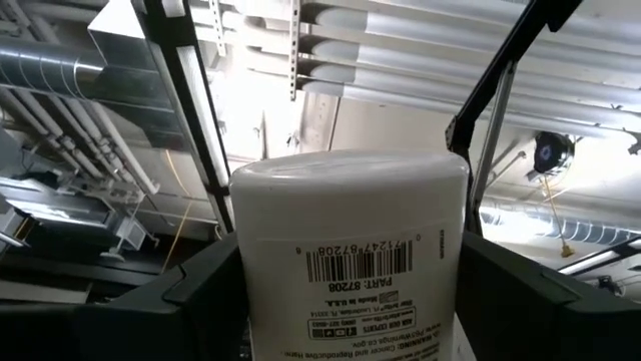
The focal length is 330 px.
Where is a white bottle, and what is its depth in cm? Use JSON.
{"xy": [351, 215], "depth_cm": 6.9}
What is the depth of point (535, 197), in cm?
291.7
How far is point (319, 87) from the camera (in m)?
1.829
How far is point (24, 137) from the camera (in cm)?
315.5
